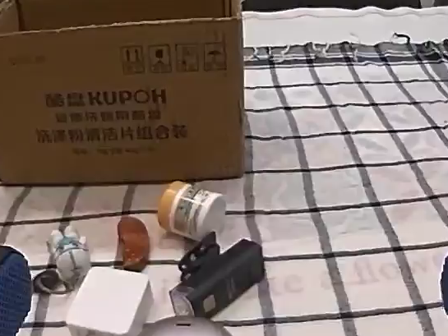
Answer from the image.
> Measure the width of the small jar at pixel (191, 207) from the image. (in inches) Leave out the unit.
2.1
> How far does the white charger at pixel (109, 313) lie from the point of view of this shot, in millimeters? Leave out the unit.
292
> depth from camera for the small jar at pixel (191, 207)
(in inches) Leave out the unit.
14.4
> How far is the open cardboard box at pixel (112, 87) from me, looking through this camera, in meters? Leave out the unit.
0.398
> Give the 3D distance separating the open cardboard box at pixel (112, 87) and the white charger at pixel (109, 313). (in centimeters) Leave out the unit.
18.0
